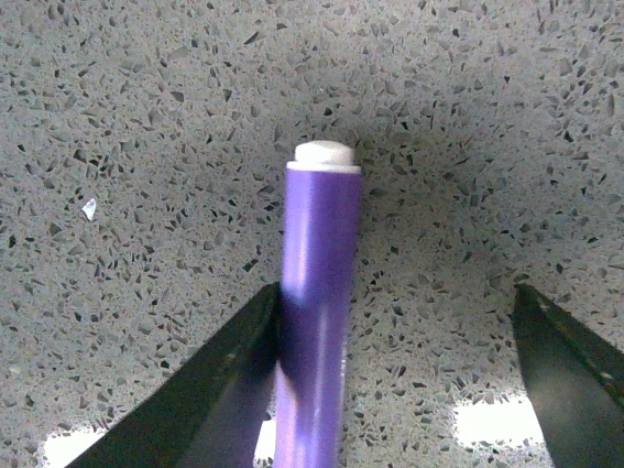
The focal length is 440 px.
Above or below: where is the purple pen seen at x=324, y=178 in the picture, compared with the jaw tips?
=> above
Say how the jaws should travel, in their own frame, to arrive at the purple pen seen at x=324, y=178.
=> 0.014 metres left, then 0.032 metres up, then 0.000 metres back
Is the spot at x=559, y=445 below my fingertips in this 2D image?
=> yes
